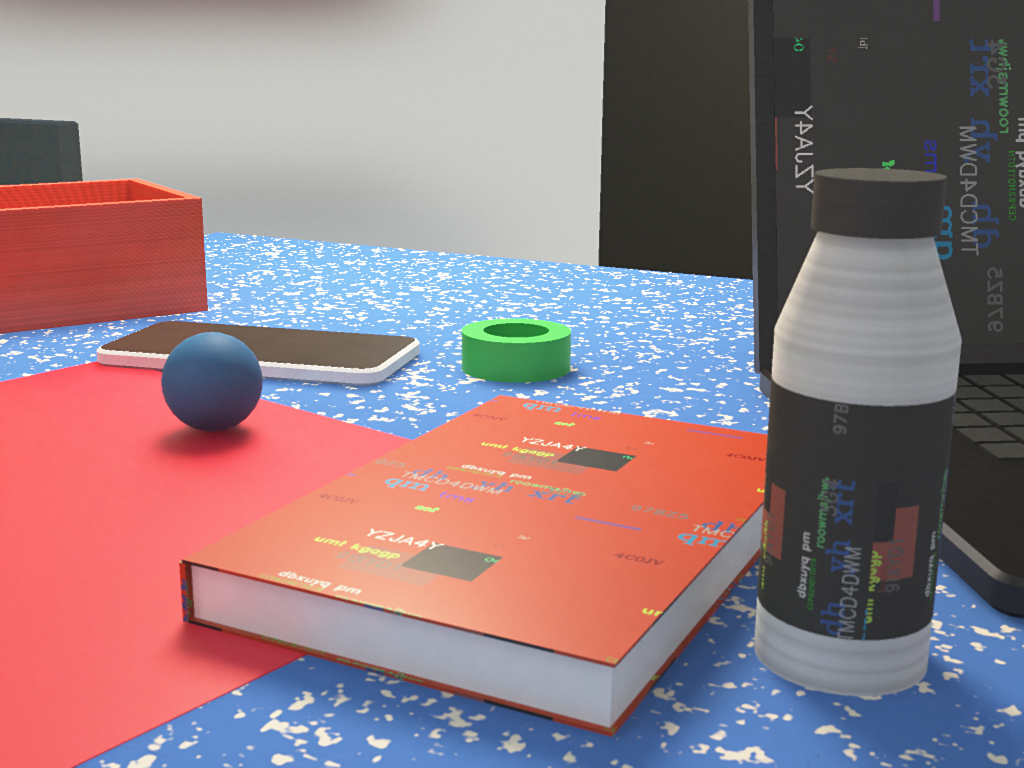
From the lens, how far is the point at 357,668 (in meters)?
0.32

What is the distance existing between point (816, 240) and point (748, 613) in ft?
0.36

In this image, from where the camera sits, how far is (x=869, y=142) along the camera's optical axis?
0.58m

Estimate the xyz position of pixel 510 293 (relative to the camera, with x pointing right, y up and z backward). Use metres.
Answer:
(-0.001, 0.057, -0.793)

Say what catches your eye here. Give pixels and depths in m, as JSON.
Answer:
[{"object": "ball", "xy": [211, 381], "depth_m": 0.488}, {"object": "bottle", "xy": [859, 440], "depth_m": 0.292}]

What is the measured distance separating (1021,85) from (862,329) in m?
0.36

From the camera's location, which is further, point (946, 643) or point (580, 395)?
point (580, 395)

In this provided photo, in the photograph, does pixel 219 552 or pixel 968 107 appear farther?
pixel 968 107

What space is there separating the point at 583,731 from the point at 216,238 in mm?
775

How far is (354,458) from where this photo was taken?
0.48 metres

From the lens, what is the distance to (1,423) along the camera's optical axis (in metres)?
0.52

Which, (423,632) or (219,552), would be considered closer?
(423,632)

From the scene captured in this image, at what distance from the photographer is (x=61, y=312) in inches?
27.15

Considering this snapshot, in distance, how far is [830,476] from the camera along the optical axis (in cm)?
29.7

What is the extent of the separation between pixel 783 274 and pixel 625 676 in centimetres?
31.5

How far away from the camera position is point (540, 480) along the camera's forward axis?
402mm

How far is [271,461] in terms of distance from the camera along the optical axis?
1.556 feet

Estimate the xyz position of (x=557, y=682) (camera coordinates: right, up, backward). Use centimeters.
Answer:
(1.1, -7.0, -29.5)
